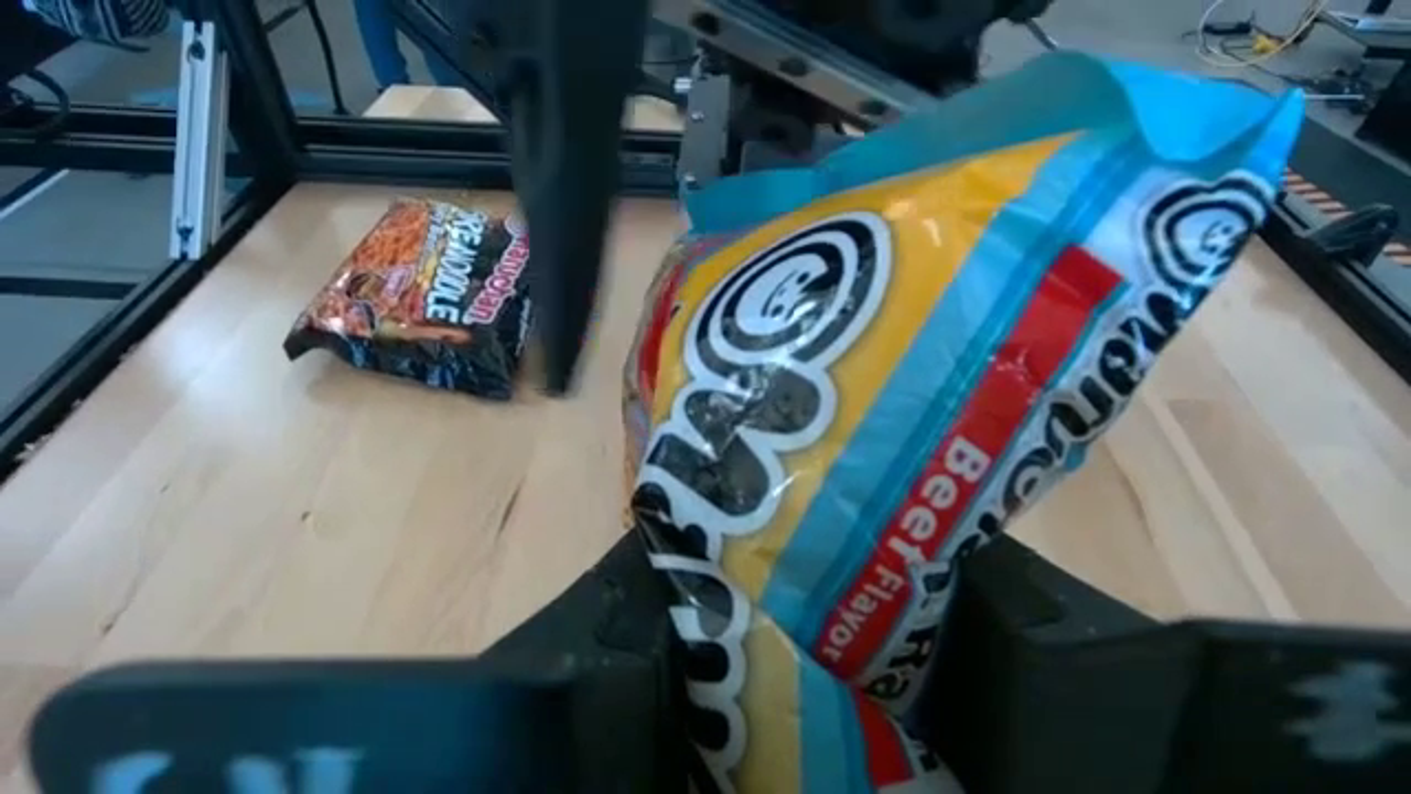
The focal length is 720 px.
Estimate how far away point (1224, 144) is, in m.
0.064
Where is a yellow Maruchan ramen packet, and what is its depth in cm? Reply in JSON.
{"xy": [922, 296], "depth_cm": 6.8}
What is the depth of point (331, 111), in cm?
57.1
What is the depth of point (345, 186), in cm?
52.3
